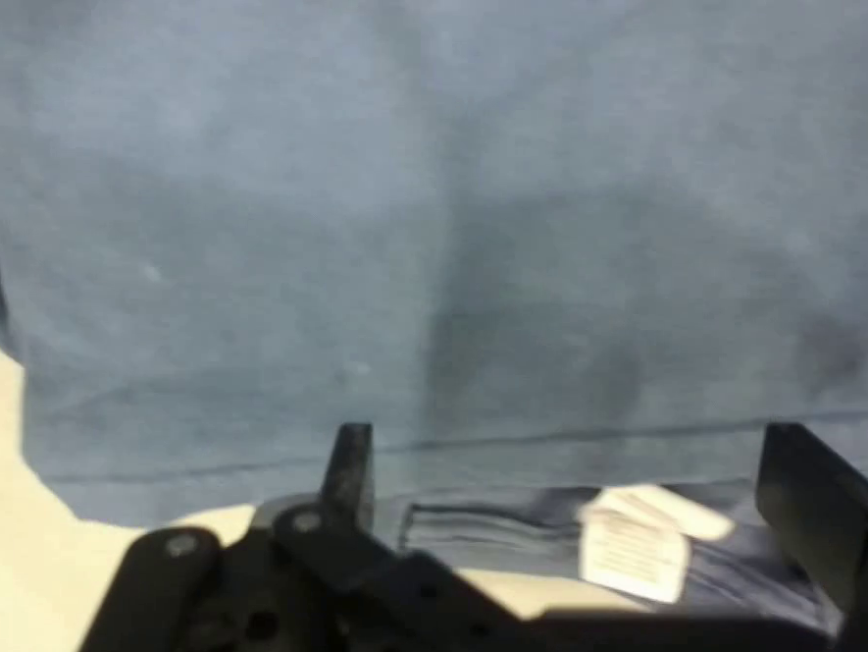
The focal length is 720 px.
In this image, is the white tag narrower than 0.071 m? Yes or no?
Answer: Yes.
